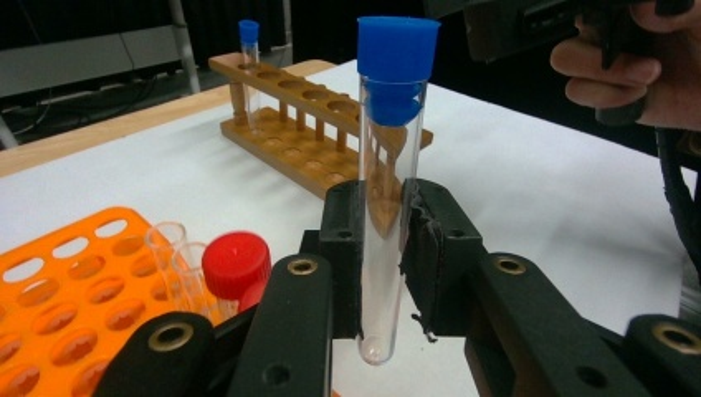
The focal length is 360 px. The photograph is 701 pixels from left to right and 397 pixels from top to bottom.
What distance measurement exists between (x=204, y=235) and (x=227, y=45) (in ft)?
7.77

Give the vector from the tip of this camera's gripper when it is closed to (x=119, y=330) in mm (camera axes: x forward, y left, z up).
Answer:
(55, 119, -54)

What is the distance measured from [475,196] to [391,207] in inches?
11.47

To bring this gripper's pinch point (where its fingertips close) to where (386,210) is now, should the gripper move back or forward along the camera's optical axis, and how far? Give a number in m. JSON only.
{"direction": "back", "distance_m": 0.039}

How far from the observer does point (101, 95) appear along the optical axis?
6.141 ft

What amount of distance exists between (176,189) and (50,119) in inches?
71.92

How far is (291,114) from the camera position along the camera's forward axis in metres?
0.46

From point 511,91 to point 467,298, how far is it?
0.92m

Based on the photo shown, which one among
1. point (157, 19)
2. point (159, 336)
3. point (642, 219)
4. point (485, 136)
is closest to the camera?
point (159, 336)

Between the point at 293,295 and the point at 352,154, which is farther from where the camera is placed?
the point at 352,154

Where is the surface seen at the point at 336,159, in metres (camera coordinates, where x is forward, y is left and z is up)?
(0.353, 0.014, 0.039)

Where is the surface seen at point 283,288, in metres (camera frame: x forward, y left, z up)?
(0.065, 0.012, -0.016)

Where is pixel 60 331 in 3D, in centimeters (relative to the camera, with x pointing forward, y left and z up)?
(16.5, 13.5, -6.1)

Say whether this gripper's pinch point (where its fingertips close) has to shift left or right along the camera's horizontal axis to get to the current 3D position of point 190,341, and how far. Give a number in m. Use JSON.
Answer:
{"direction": "left", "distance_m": 0.034}

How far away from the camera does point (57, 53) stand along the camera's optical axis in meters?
1.35

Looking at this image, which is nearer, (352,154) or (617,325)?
(617,325)

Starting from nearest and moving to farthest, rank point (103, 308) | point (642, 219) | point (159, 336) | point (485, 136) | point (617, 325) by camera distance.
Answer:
point (159, 336), point (103, 308), point (617, 325), point (642, 219), point (485, 136)

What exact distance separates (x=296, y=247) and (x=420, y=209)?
204mm

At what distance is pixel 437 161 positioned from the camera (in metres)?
0.39

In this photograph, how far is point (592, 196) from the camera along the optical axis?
354 mm

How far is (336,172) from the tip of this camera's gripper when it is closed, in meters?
0.23

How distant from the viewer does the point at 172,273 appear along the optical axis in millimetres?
146

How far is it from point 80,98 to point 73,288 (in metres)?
2.14

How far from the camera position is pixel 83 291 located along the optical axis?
0.597 feet

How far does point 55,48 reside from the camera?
134.3 centimetres

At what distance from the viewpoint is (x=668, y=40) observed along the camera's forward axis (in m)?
0.20

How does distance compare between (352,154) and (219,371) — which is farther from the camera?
(352,154)
